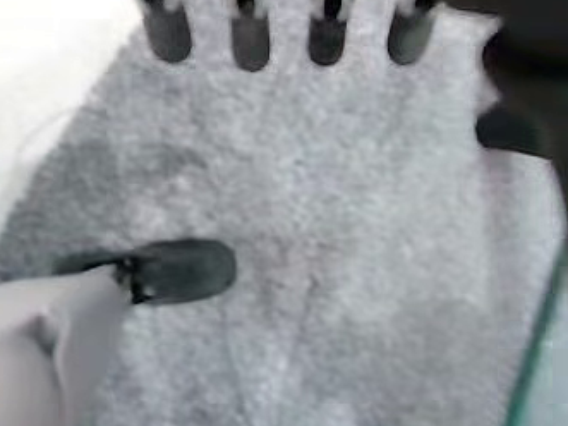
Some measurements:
| viewer distance to the spot at 400,134 (mm) | 682 |
| the spot at 167,377 to the spot at 74,270 dist (mm) | 161 |
| depth at the spot at 167,377 (mm) | 630 |
| measured depth of the spot at 55,219 (mm) | 622 |
